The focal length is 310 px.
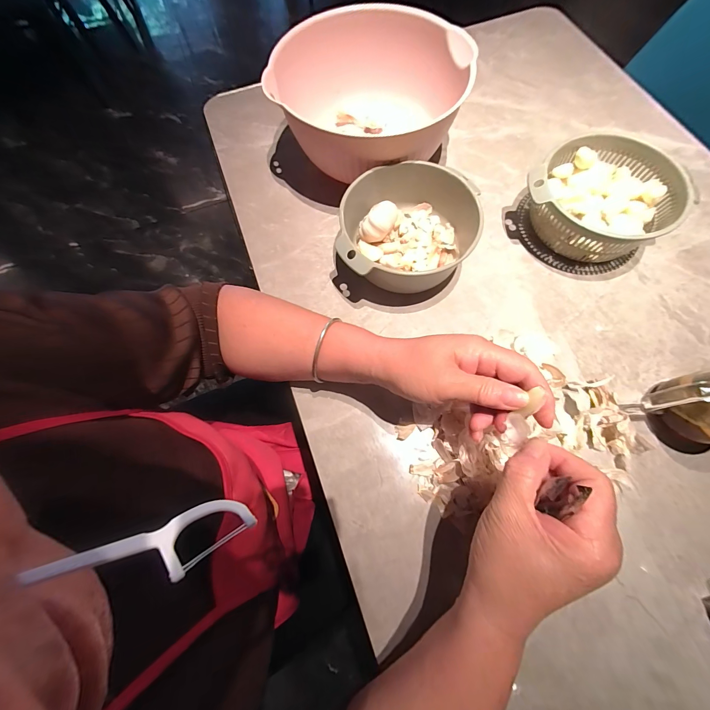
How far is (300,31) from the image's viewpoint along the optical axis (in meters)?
0.41

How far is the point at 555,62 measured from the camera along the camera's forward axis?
527mm

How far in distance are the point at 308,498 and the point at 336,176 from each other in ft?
1.82

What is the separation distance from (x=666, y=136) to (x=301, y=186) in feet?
1.83

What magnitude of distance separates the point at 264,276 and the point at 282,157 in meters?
0.21

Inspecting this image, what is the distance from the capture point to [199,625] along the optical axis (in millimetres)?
210

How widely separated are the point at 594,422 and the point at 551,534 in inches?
7.61

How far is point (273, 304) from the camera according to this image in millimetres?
326

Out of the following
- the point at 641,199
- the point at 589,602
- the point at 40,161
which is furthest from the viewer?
the point at 40,161

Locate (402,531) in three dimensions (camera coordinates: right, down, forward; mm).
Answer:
(48, 178, 308)

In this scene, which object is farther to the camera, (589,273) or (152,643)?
(589,273)

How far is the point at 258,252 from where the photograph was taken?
16.87 inches

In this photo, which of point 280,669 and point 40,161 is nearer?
point 280,669

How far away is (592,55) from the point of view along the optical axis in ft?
1.71

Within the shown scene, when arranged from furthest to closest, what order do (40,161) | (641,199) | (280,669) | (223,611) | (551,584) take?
(40,161)
(280,669)
(641,199)
(223,611)
(551,584)

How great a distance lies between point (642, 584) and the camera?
28.5cm

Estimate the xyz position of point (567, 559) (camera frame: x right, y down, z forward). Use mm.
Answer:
(124, 119, 178)

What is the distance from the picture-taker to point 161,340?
0.29 m

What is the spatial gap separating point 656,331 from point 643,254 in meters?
0.11

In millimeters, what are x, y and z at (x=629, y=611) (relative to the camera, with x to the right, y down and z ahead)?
(250, 234, 279)

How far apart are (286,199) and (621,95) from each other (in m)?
0.58

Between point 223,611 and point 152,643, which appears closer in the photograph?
point 152,643

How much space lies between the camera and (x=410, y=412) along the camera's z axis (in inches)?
13.62
